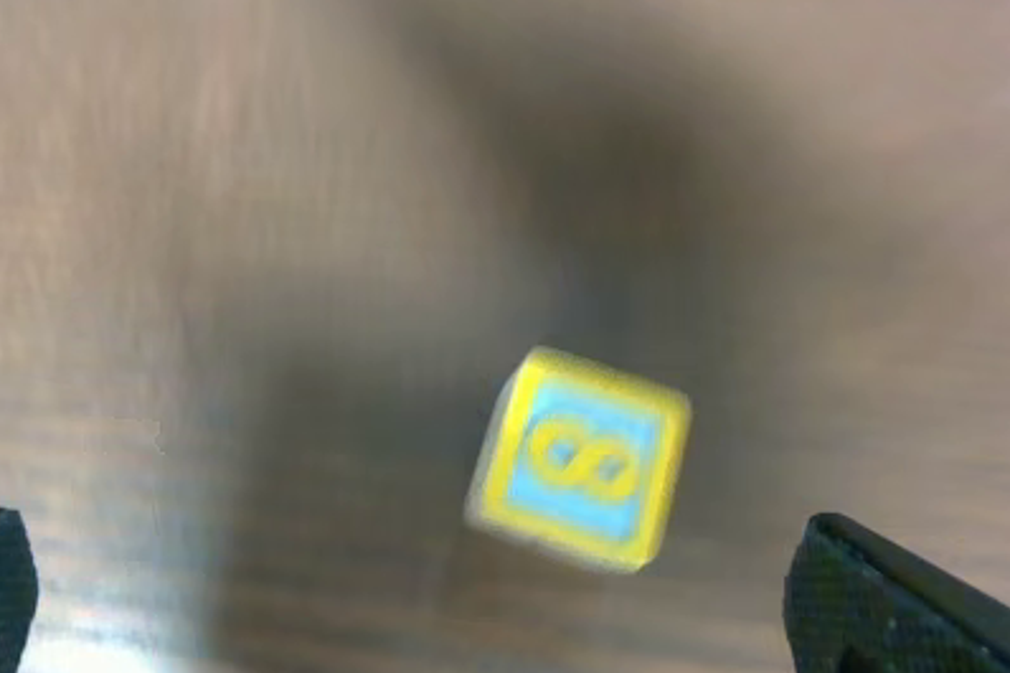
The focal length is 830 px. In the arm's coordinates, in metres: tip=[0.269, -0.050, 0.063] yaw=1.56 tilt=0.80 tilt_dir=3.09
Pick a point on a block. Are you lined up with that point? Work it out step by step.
Block: pixel (590, 425)
Spot straight below the gripper: (380, 556)
Offset right in the picture ≈ 0.037 m
Offset up in the picture ≈ 0.022 m
Picture right, in the arm's axes = (cos(yaw), sin(yaw)) = (cos(1.56), sin(1.56)) = (0.011, 1.000)
Picture up, in the arm's axes = (-sin(yaw), cos(yaw)) = (-1.000, 0.011)
Move = offset right × picture right + offset up × picture up = 0.037 × (0.011, 1.000) + 0.022 × (-1.000, 0.011) = (-0.022, 0.037) m
New position = tip + move = (0.269, -0.050) + (-0.022, 0.037) = (0.247, -0.013) m
Distance to move = √((-0.022)² + 0.037²) = 0.043 m
Lined up (within 0.02 m)? 0.043 ≥ 0.02, so no
